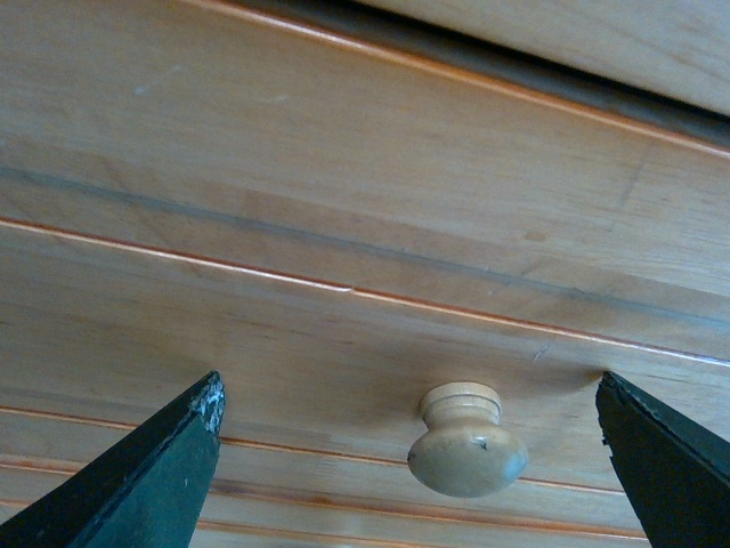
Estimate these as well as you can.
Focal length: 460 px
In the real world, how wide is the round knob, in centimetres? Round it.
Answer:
2 cm
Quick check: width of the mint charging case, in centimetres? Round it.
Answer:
I don't see any mint charging case in this image.
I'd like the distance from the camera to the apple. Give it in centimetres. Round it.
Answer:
I don't see an apple.
